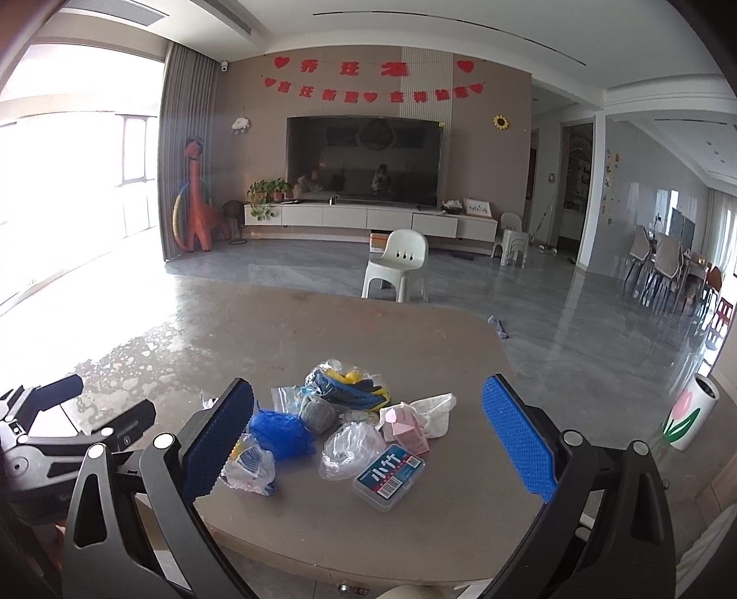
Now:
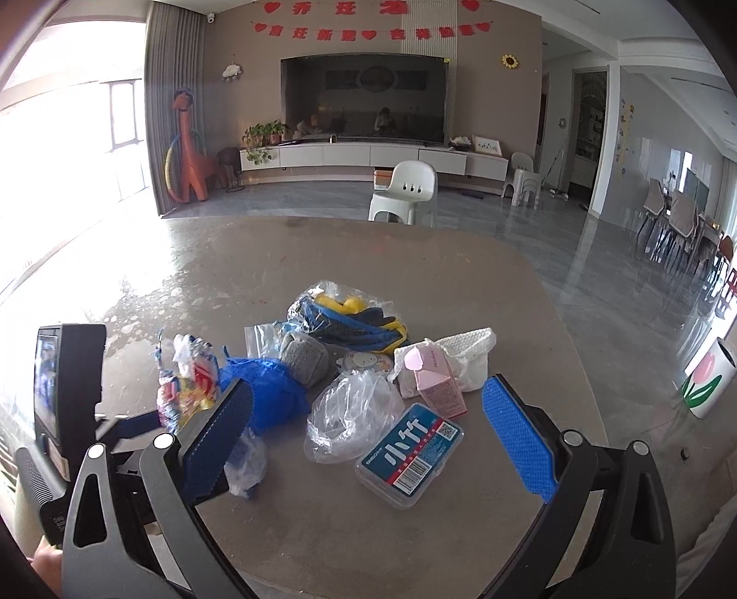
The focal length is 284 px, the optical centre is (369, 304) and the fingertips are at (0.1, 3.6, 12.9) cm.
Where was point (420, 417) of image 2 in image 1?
[396, 453]
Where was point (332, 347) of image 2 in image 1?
[337, 406]
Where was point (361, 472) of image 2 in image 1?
[356, 485]
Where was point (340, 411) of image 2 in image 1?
[344, 447]
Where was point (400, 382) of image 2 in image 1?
[383, 430]
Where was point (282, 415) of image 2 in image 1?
[296, 452]
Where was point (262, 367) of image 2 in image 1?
[286, 419]
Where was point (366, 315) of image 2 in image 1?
[361, 385]
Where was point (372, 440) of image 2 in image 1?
[364, 465]
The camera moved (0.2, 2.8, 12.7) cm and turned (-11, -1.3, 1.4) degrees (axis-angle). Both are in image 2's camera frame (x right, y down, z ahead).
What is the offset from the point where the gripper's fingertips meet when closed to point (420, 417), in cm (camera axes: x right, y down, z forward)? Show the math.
Same point in image 1: (396, 453)
Lens distortion: too large to triangulate
Depth: about 20.1 cm
Right of the camera: about 3.9 cm
Down from the camera: about 8.6 cm
Offset = (right, down, depth) - fingertips = (3.9, 8.6, 20.1) - (0.1, 3.6, 12.9) = (3.8, 5.0, 7.2) cm
Between the fingers? no
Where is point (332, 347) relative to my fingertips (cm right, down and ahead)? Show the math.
Same point in image 1: (337, 406)
Lens distortion: too large to triangulate
Depth: about 28.4 cm
Right of the camera = (x - centre x) * depth / focal length = (332 - 369) * 28.4 / 284 = -3.7 cm
Down from the camera = (y - centre y) * depth / focal length = (347 - 304) * 28.4 / 284 = 4.3 cm
Offset = (right, down, depth) - fingertips = (-3.7, 4.3, 28.4) - (0.1, 3.6, 12.9) = (-3.8, 0.7, 15.5) cm
Between the fingers? no
